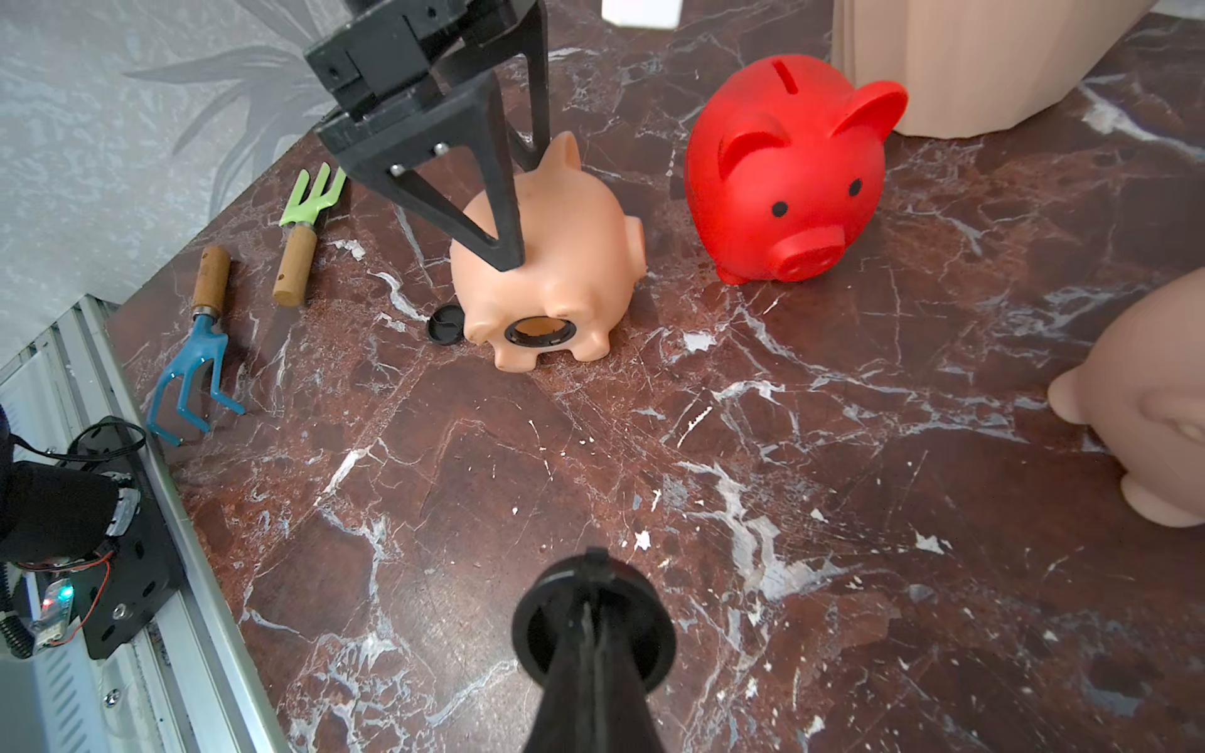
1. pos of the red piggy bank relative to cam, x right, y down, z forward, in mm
(98, -93, 207)
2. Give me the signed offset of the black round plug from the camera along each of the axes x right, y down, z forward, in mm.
(-12, 54, 95)
